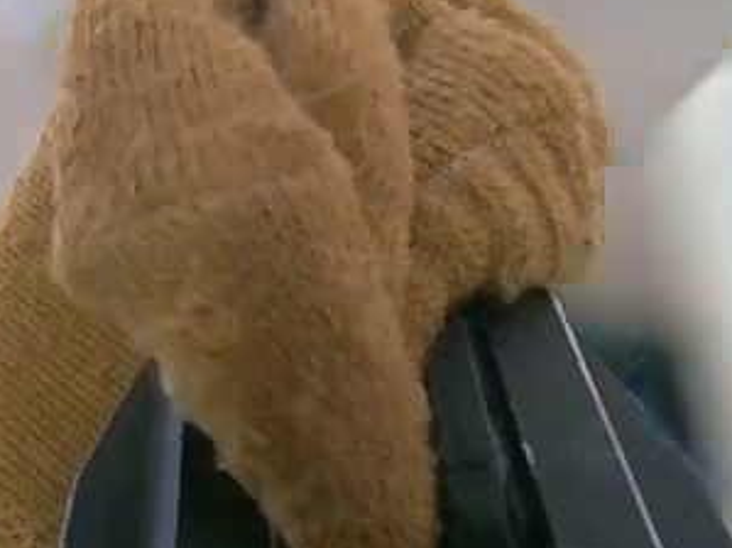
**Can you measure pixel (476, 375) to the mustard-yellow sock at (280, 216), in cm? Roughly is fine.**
2 cm.

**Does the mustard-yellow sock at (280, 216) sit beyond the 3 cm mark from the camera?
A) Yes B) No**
A

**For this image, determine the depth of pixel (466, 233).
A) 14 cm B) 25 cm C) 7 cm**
C

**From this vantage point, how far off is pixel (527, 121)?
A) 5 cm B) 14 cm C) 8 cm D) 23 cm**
C

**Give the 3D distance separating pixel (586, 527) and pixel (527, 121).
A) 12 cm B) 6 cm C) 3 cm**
C

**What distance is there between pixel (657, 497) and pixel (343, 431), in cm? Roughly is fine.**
2 cm.

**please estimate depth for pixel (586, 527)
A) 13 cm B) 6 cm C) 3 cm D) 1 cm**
B

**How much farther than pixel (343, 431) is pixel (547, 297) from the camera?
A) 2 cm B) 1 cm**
A

